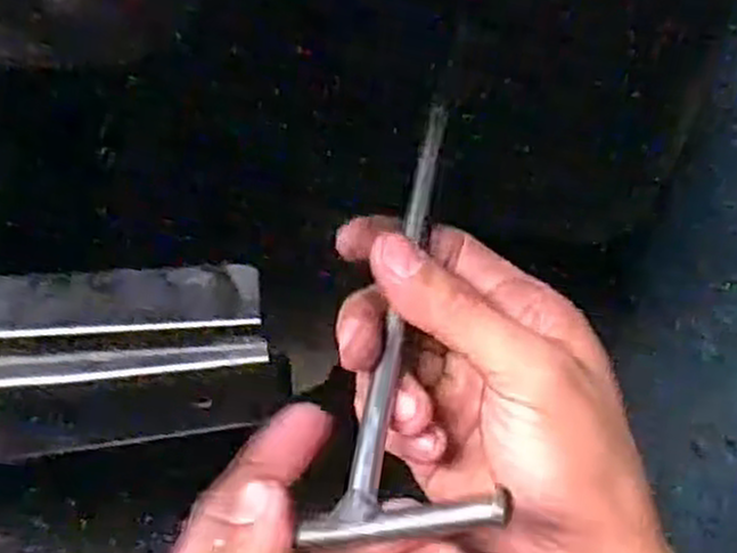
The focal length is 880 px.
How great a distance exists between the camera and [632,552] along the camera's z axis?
27.1 centimetres

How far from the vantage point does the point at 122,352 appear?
13.33 inches

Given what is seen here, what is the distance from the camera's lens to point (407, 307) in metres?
0.283

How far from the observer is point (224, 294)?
1.083 feet

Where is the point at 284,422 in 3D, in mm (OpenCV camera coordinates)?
(-26, 48, 288)

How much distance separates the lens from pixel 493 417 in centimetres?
27.7

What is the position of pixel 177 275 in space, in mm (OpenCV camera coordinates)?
(-67, 2, 336)

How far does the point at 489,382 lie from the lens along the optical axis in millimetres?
277

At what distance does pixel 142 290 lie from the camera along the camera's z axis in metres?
0.335

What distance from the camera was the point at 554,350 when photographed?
0.276m

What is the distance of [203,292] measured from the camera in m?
0.332
